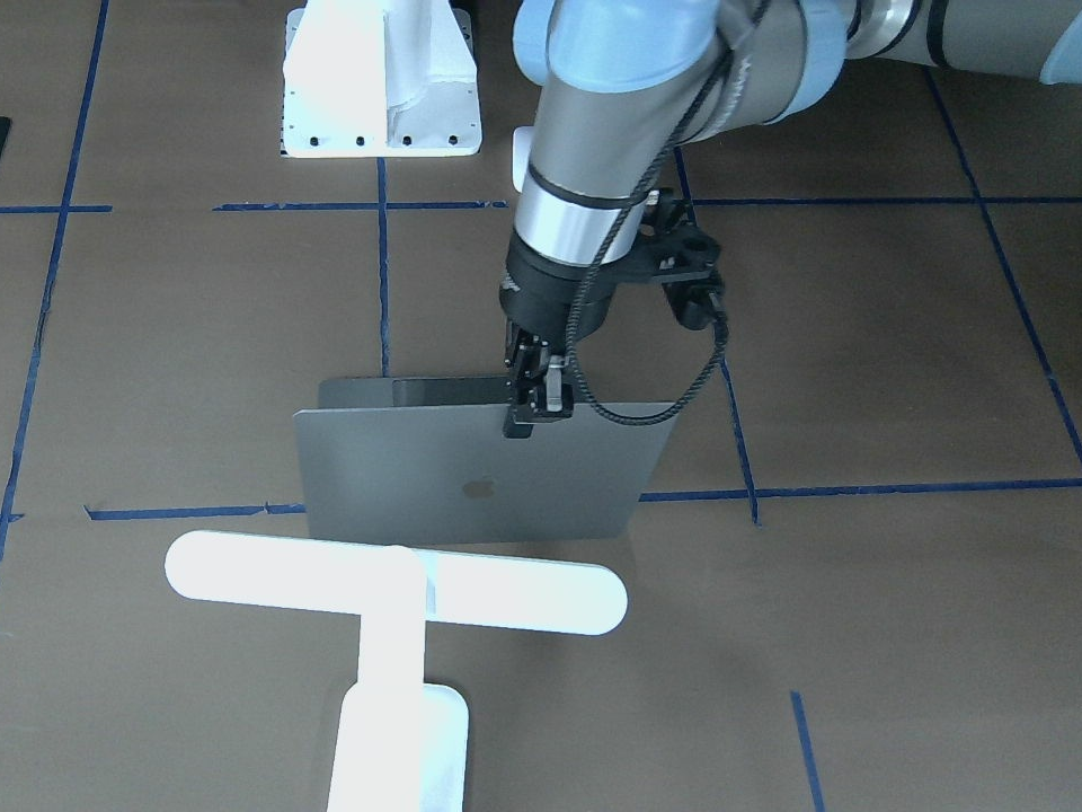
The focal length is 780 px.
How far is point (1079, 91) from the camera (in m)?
1.141
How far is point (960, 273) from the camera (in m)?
0.998
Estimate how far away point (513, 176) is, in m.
1.010
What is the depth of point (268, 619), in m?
0.781
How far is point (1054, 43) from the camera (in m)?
0.606
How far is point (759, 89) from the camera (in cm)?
42.9
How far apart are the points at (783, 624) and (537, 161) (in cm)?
59.6
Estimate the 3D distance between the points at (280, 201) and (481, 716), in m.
0.663
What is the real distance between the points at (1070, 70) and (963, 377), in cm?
40.8
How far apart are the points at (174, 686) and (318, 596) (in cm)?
37.8
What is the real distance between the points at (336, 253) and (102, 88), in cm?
42.6
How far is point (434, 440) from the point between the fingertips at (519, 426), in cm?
6.9
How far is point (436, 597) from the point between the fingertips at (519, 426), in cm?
19.9
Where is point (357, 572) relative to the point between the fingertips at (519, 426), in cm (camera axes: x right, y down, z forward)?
-11.3, 8.4, -15.7
